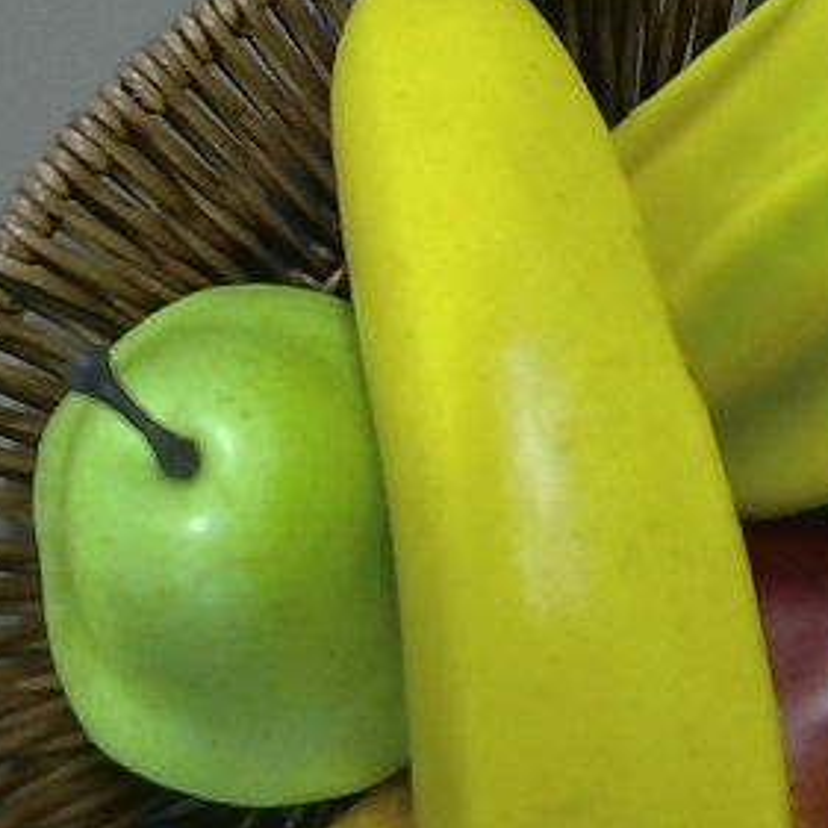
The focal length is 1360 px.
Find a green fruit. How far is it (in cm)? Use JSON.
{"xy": [207, 472], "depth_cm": 16.4}
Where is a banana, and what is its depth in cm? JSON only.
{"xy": [596, 735], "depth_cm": 13.4}
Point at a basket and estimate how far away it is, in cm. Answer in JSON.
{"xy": [184, 184], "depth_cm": 23.0}
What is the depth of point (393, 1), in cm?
18.7
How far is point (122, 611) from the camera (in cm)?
16.4
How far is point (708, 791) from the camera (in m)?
0.135
